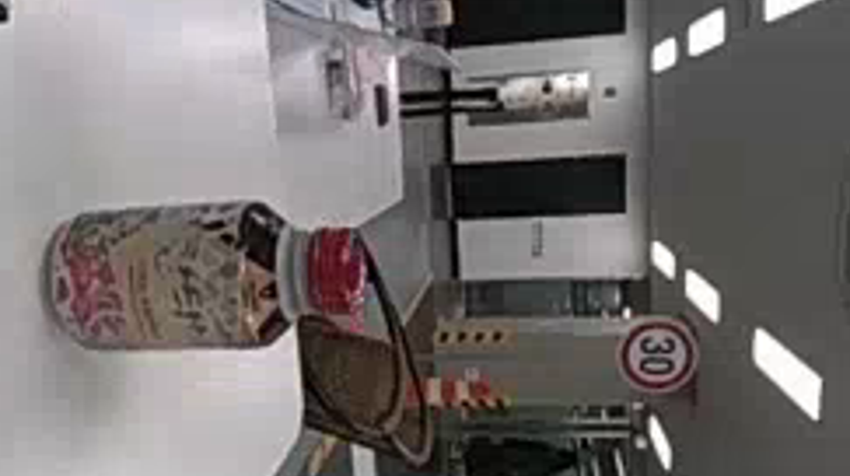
Prompt: how long the red-capped bottle in real life
Answer in cm. Just the number.
Response: 13.4

Prompt: Would the red-capped bottle make it through a 8 cm-wide passage?
Response: yes

